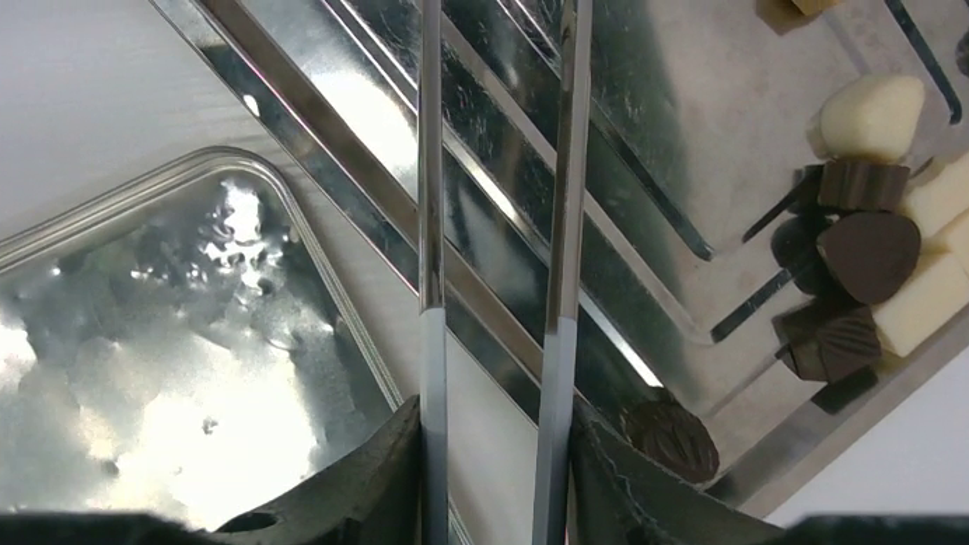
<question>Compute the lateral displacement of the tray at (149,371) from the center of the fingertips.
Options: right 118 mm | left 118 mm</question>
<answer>left 118 mm</answer>
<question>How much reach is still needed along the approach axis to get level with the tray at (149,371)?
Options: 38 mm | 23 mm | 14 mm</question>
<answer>38 mm</answer>
